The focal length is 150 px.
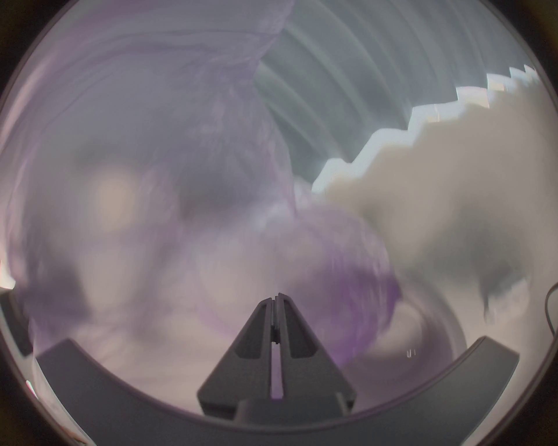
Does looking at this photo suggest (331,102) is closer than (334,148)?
Yes

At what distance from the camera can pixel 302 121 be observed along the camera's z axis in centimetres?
43.0

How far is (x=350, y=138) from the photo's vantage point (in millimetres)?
424

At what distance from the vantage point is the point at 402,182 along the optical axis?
0.333 m

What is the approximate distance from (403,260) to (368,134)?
1.420 ft

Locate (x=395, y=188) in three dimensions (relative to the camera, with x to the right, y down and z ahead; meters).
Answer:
(0.325, -0.099, 0.344)

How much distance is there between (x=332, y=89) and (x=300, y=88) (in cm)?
10.9

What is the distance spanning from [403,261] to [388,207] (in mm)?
149

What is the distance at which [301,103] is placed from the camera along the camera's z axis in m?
0.329

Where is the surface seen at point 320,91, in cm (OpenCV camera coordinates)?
(12.1, -37.2, 33.0)

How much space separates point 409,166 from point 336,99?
287mm

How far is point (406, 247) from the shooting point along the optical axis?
0.271 metres

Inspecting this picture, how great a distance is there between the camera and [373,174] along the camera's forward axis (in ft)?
1.391

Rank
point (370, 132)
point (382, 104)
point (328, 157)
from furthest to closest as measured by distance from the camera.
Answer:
point (328, 157) → point (370, 132) → point (382, 104)

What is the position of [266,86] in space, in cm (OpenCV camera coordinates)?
(-3.4, -39.6, 33.9)

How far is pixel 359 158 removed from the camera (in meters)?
0.467

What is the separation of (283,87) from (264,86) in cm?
8.7

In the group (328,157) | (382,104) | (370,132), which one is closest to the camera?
(382,104)

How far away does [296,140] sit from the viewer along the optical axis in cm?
50.1

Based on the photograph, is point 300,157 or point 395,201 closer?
point 395,201

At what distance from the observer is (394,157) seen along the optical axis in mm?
378

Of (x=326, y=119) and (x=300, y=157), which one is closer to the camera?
(x=326, y=119)

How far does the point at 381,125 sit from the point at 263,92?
0.402 meters
